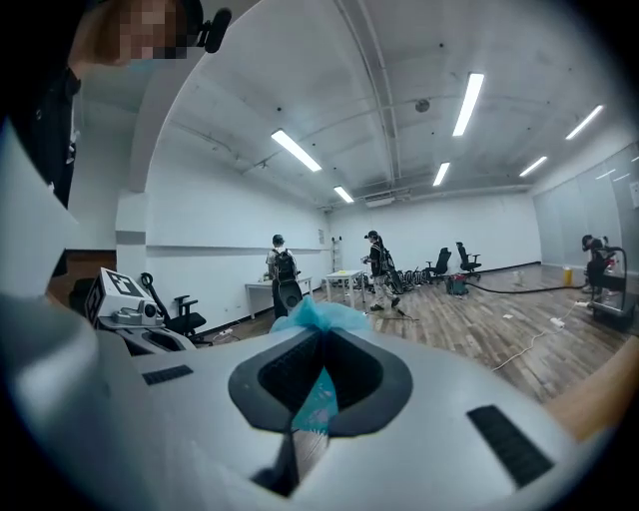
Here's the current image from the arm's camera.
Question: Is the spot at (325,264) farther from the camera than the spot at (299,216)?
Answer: Yes.

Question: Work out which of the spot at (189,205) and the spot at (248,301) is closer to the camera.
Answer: The spot at (189,205).

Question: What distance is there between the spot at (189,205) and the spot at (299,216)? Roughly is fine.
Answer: Around 10ft.

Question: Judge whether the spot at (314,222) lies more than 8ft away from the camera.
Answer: Yes.

